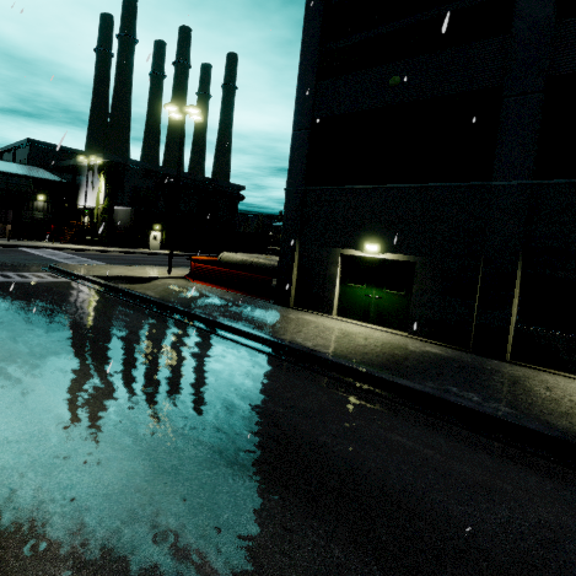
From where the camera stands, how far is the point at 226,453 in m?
5.32

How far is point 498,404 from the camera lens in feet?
30.4

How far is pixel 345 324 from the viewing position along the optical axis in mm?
14701

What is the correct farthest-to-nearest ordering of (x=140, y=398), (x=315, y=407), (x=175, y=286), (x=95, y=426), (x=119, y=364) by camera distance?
1. (x=175, y=286)
2. (x=119, y=364)
3. (x=315, y=407)
4. (x=140, y=398)
5. (x=95, y=426)

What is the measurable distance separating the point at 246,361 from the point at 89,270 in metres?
15.4

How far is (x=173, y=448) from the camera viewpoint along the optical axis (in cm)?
524

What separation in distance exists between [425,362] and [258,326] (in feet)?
18.6

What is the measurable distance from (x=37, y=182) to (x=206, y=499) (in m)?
53.1

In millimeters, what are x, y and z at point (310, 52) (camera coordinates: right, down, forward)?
(889, -9921, 15959)

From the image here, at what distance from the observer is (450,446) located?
255 inches

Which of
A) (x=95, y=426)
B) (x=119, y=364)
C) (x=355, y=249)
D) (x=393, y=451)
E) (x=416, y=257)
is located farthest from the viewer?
(x=355, y=249)

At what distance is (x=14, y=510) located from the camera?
12.4 ft

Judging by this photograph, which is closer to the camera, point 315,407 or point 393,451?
point 393,451

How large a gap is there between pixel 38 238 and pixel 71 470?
170 feet

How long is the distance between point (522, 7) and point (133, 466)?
14762 millimetres

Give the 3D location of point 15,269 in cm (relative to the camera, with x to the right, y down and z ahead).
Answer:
(-1462, -98, 1978)

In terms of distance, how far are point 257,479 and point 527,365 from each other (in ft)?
31.8

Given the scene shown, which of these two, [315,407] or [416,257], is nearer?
[315,407]

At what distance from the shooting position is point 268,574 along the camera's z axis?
357 cm

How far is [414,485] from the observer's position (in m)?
5.26

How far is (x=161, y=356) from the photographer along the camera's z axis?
8.85 metres

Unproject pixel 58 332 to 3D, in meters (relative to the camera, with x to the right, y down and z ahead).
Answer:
(-5.90, 1.13, 9.68)
